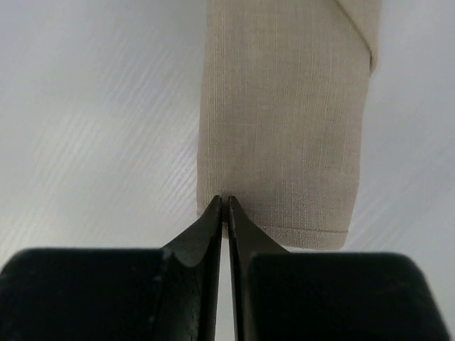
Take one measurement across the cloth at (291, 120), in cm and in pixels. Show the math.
True size ≈ 8.5 cm
Opposite edges: (200, 114), (361, 125)
Size in pixels = √((361 - 200)² + (125 - 114)²) = 161 px
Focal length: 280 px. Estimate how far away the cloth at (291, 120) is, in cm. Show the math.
Depth = focal length × true size / size in pixels = 280 × 8.5 / 161 = 14.8 cm
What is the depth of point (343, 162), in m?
0.147
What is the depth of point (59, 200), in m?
0.175
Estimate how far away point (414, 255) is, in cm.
17.7
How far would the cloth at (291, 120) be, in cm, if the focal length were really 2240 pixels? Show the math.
Depth = focal length × true size / size in pixels = 2240 × 8.5 / 161 = 118.3 cm
